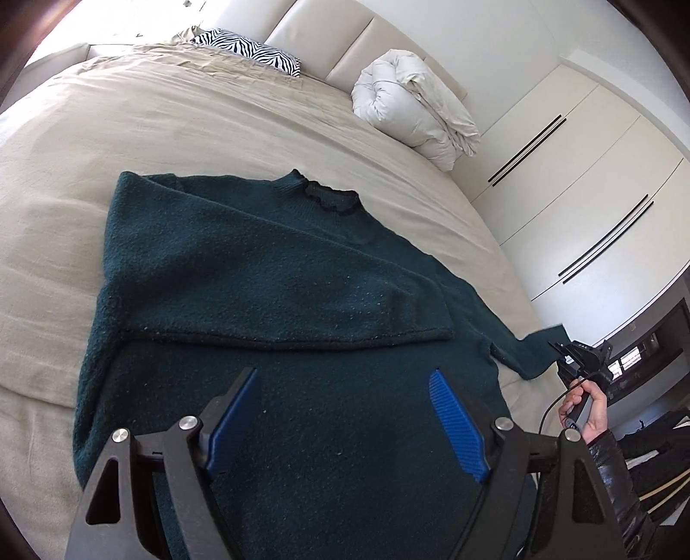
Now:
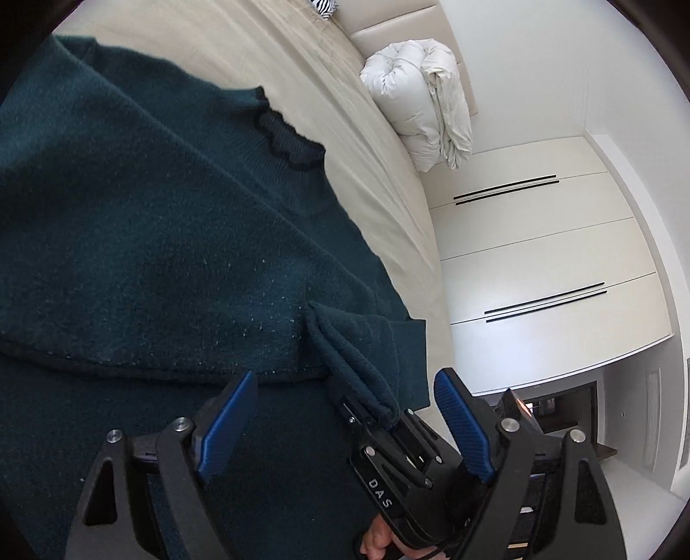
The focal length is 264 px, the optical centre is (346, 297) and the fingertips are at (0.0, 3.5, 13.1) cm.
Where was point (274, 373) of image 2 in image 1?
[377, 338]
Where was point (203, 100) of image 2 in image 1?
[267, 193]
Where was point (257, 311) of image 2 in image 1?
[355, 304]
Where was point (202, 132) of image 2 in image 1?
[277, 213]
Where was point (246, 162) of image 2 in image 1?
[312, 221]
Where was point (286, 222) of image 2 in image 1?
[353, 250]
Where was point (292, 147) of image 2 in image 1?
[335, 201]
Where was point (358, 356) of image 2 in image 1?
[431, 316]
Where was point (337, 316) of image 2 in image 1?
[411, 297]
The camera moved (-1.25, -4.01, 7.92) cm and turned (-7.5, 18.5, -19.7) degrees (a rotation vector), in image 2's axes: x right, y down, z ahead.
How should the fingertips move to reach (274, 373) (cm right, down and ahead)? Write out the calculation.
Same point in image 1: (377, 338)
Lens distortion: small
With the camera's turn undone = (377, 338) rotated by (7.5, -18.5, 19.7) degrees = (283, 297)
Disparity in y = 297 - 373 = -76 px
Pixels from centre = 297 - 297 = 0 px
Depth = (focal length * move down - pixels from centre * move ahead) / disparity = (264 * (-4.01) - 0 * 7.92) / (-76) = (-1058.64 - 0) / (-76) = -1058.64 / (-76) = 13.9 cm
Right of the camera ~ -4.0 cm
Down from the camera ~ 4.2 cm
Offset = (right, down, depth) - fingertips = (-4.0, 4.2, 13.9) - (0.0, 3.5, 13.1) = (-4.0, 0.7, 0.8) cm
Between the fingers? maybe
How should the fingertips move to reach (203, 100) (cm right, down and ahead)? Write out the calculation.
Same point in image 1: (267, 193)
Lens distortion: too large to triangulate
Depth by eye ~ 11.2 cm
Right of the camera ~ -9.0 cm
Down from the camera ~ -12.4 cm
Offset = (right, down, depth) - fingertips = (-9.0, -12.4, 11.2) - (0.0, 3.5, 13.1) = (-9.0, -15.9, -1.9) cm
Between the fingers? no
